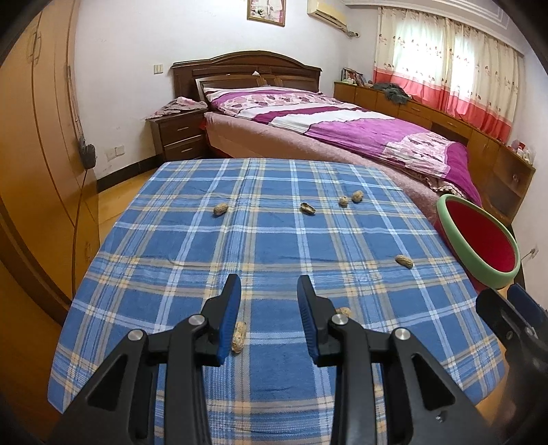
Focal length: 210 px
Tell me the distance from the viewpoint to the spot at pixel (218,351). Measure in meters. Digits only.
=> 0.067
Measure the straight-line distance from the spot at pixel (236,97) to the spot at pixel (168,99). Measure in meters. Digits only.
=> 0.642
How far off is the spot at pixel (190,65) from whoever took this picture (meters)? Digits only.
=> 1.410
From the camera, how far is the spot at pixel (236,97) (meters)? Digits only.
=> 1.572
Who is nearer to the camera, the spot at pixel (256,204) or the spot at pixel (168,99)?
=> spot at pixel (256,204)
distance from camera to the spot at pixel (424,151) (meters)? Digits only.
=> 0.858
Estimate how far from the lens the spot at pixel (277,294) is. Measure in meters. Digits only.
=> 0.211
